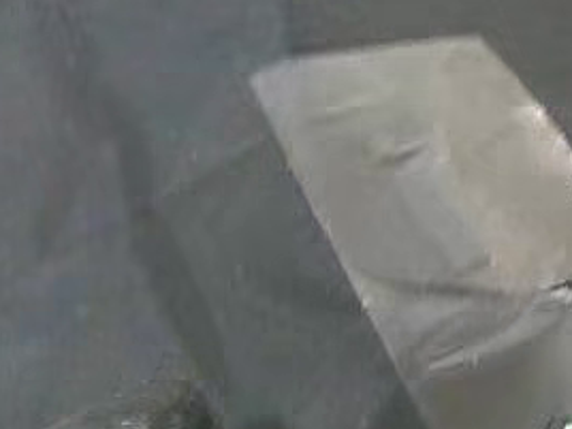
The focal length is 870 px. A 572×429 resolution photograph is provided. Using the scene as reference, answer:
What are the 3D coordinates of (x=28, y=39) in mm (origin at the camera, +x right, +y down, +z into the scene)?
(-63, -43, 235)

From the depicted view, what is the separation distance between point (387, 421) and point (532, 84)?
0.090 meters

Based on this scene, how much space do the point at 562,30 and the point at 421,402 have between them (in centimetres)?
10.8

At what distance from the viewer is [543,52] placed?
20.0cm

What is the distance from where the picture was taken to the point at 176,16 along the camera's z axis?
0.755 feet

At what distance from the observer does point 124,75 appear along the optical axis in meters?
0.217

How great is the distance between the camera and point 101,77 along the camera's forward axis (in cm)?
21.8

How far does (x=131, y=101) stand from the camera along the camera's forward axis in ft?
0.687

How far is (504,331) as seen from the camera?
14.2cm

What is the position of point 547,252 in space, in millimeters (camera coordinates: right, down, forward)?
(46, 6, 149)

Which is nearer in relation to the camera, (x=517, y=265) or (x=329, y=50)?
(x=517, y=265)

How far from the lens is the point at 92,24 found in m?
0.234

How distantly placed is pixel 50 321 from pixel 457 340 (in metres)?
0.077

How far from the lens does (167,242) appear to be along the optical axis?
0.579ft

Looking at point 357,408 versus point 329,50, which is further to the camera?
point 329,50

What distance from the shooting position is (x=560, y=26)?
206 mm

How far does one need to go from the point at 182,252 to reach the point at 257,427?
4.2 centimetres

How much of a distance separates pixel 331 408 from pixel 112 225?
0.064 meters

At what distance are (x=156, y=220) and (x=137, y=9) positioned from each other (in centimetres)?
7.6

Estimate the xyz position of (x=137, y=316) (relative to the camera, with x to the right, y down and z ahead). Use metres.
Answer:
(-0.027, 0.019, 0.166)
